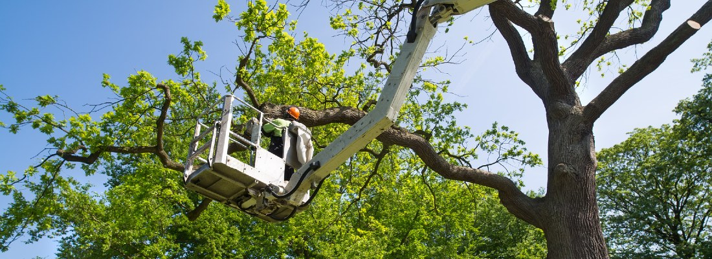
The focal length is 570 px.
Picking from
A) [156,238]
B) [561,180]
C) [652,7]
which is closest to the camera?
[561,180]

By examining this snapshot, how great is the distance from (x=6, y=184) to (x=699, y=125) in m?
25.5

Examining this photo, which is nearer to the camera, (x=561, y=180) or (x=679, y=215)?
(x=561, y=180)

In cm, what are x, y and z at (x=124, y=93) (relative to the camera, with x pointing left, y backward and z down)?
(413, -1024, -64)

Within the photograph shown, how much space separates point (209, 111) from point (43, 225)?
4591mm

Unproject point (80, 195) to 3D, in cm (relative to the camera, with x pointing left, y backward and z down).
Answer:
(1036, -2158, 247)

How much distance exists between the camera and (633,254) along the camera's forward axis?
25.4m

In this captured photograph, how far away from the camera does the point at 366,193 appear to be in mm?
21344

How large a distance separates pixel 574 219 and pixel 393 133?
3.29 m

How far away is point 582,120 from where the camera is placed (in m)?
9.34

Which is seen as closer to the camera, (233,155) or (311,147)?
(311,147)

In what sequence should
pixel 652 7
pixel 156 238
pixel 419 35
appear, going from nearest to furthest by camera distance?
1. pixel 419 35
2. pixel 652 7
3. pixel 156 238

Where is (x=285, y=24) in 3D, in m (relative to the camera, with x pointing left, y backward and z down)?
(1.46, -11.80, -2.16)

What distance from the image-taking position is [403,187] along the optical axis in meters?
18.1

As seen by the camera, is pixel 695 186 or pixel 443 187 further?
pixel 695 186

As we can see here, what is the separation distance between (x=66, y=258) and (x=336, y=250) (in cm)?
1326

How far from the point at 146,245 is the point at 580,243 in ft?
56.7

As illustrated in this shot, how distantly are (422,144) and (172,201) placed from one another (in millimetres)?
12183

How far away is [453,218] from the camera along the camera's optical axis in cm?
2294

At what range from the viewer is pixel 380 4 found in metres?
11.8

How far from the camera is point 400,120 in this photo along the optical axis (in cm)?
1540

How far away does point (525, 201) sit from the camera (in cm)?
920

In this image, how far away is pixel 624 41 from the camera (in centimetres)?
1091
